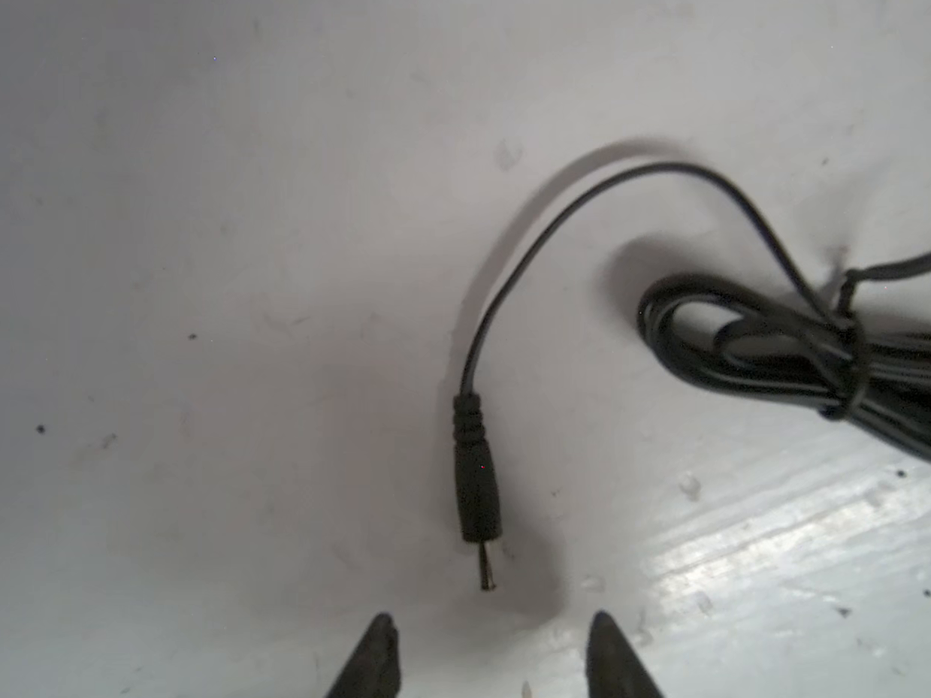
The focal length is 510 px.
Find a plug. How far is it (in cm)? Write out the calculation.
Position in the image: (478, 494)
Opposite edges: (468, 393), (486, 590)
Size in the image = sqrt((486 - 468)**2 + (590 - 393)**2) = 198 px
True size ~ 4.0 cm
Distance from the camera = focal length * true size / size in the image = 510 * 4.0 / 198 = 10.3 cm
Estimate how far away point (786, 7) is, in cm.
8.9
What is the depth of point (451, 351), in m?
0.103
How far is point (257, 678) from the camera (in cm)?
11.7
